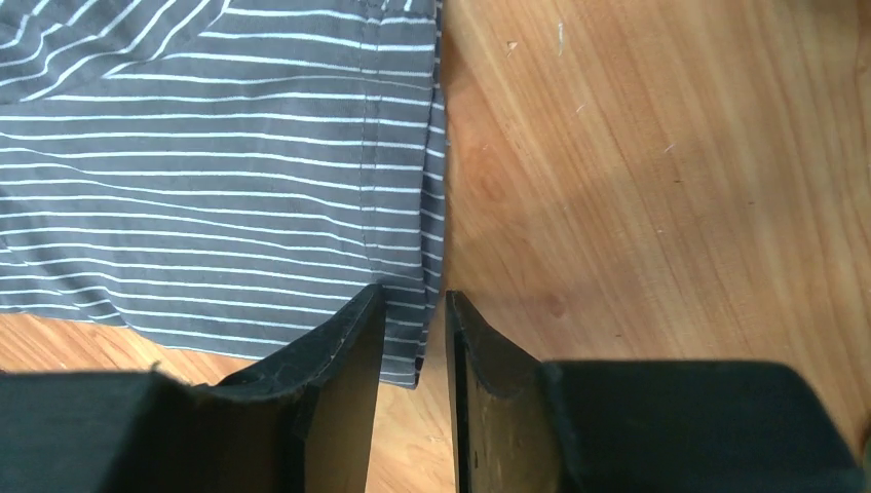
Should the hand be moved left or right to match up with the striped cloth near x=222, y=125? left
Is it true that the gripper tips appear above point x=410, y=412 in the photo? yes
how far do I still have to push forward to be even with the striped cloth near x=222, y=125 30 millimetres
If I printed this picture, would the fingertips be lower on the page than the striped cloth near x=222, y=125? yes
